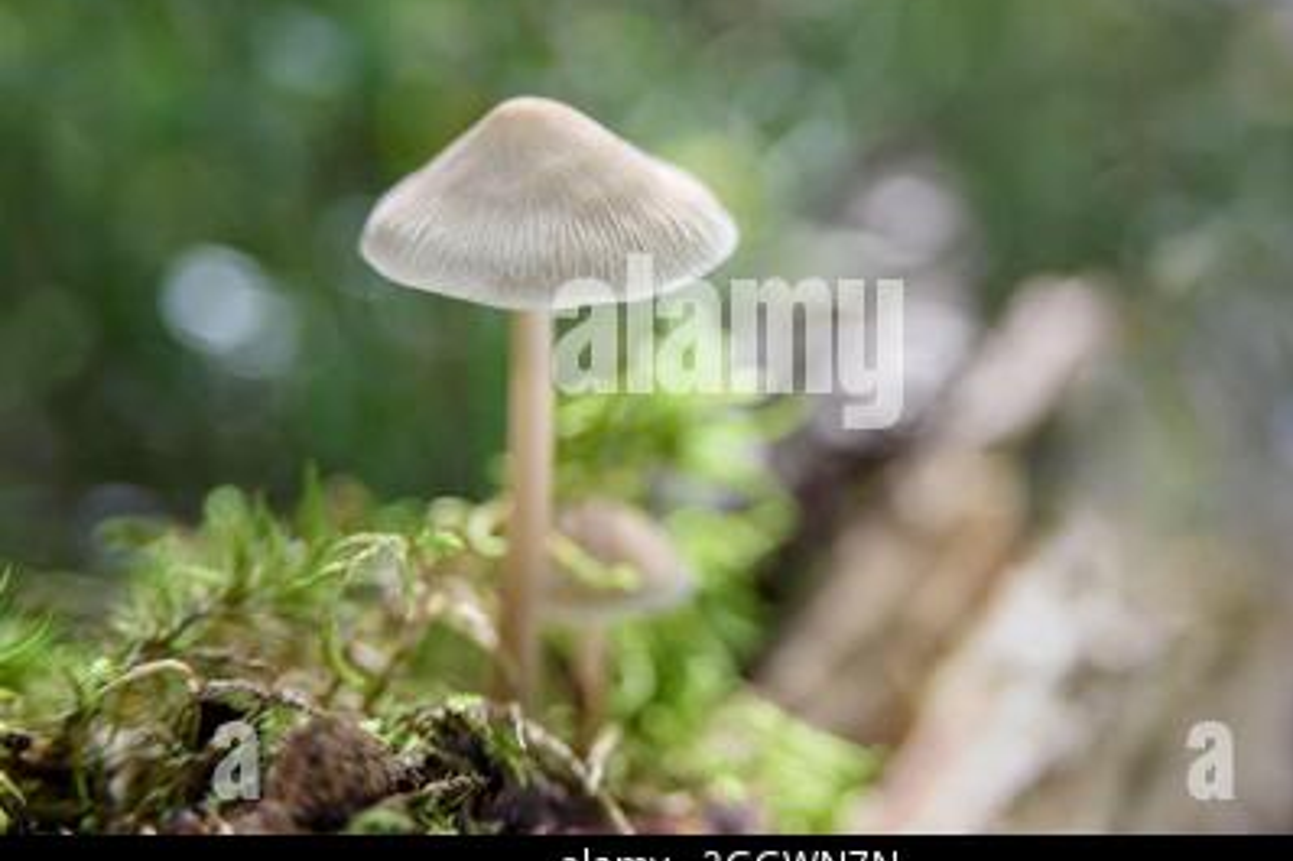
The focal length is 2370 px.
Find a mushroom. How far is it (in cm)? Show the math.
Pixel: (531, 268)
Opposite edges: (518, 696), (557, 105)
Apparent span = √((557 - 518)² + (696 - 105)²) = 592 px
Physical span ≈ 5.1 cm
Distance = focal length × physical span / apparent span = 2370 × 5.1 / 592 = 20.4 cm
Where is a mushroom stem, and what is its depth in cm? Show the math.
Pixel: (527, 495)
Opposite edges: (521, 703), (534, 313)
Apparent span = √((534 - 521)² + (703 - 313)²) = 390 px
Physical span ≈ 3.7 cm
Distance = focal length × physical span / apparent span = 2370 × 3.7 / 390 = 22.5 cm
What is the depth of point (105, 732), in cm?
18.8
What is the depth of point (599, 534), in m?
0.254
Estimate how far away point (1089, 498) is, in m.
0.330
